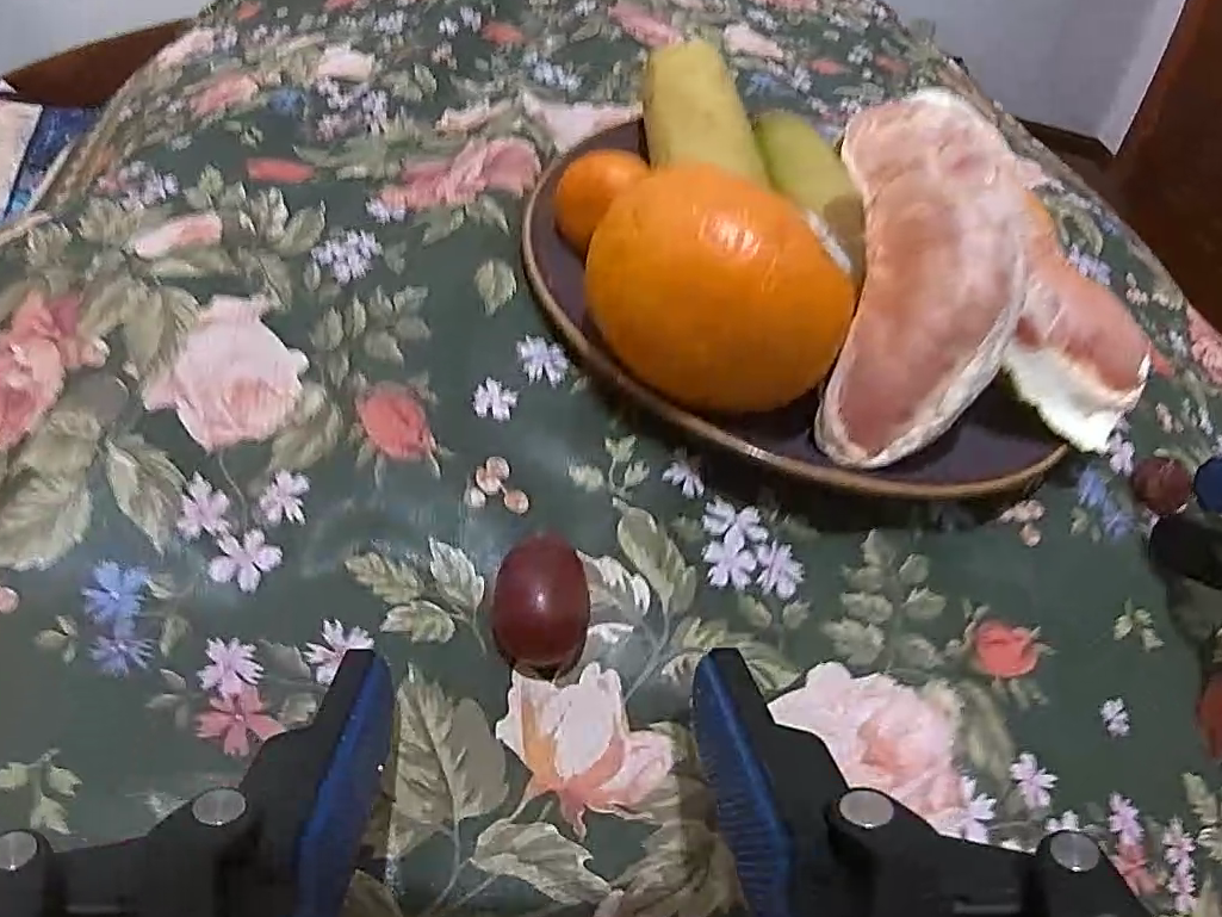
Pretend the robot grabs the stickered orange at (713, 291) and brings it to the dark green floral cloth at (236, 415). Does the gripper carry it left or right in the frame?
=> left
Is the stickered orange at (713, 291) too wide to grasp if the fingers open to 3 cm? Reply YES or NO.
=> YES
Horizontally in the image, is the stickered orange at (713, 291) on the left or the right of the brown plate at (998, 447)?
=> left
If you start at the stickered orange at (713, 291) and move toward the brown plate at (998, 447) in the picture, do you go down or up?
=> down
